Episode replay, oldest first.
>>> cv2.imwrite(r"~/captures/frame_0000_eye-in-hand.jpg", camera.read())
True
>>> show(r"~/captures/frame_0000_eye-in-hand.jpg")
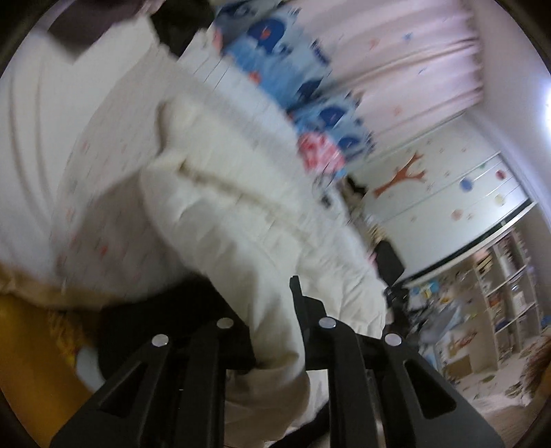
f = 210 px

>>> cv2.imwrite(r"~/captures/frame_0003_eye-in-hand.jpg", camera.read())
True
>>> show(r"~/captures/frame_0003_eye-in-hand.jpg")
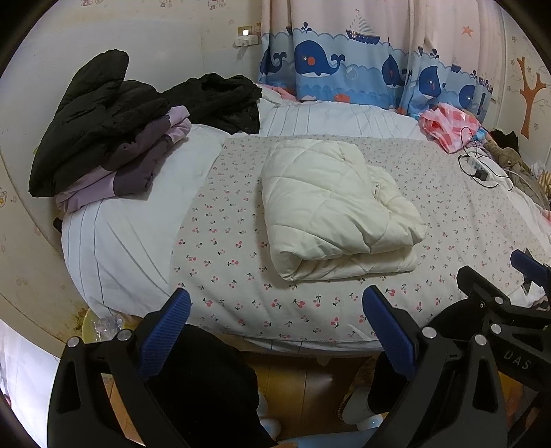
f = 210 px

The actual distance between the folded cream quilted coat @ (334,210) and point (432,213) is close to 14.1 in.
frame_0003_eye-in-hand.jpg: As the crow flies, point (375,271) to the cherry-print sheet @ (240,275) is 8.6 in.
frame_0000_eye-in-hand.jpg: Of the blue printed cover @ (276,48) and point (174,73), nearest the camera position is point (174,73).
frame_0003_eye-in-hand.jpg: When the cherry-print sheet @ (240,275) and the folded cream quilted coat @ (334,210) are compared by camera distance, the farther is the cherry-print sheet.
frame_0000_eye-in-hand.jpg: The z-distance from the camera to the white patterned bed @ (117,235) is 7.6 in.
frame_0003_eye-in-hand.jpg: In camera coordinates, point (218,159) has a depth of 24.4 in.
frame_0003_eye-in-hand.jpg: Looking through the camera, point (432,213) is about 16.9 in away.
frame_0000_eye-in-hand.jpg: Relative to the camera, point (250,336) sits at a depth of 3.0 in.
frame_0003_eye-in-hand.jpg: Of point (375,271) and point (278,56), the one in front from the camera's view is point (375,271).
